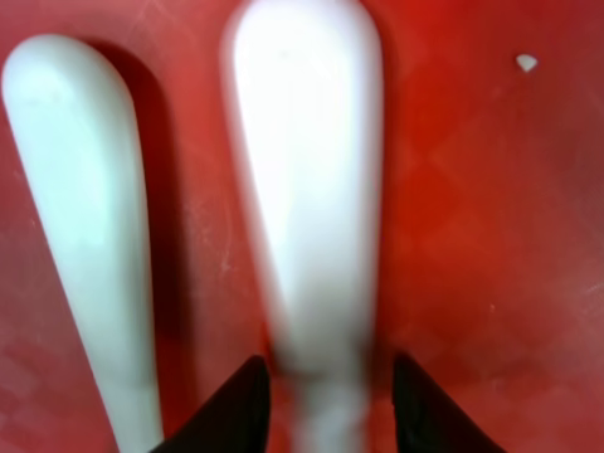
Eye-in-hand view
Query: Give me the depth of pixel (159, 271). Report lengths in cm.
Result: The camera is 9.6 cm from pixel (159, 271).
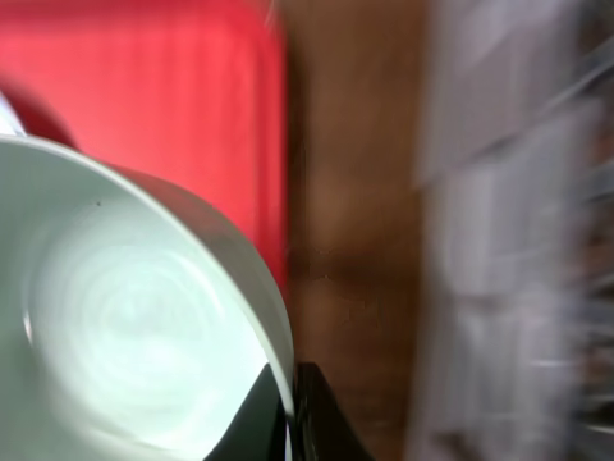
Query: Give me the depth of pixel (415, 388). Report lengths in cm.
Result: The camera is 20.3 cm from pixel (415, 388).
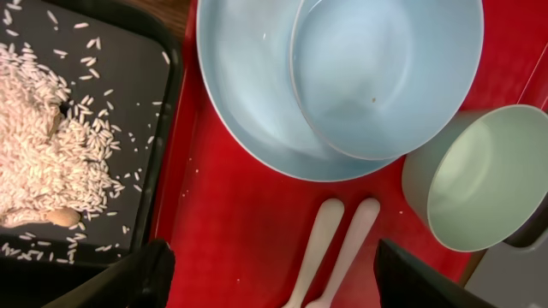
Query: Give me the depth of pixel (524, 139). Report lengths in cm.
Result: The camera is 21.7 cm from pixel (524, 139).
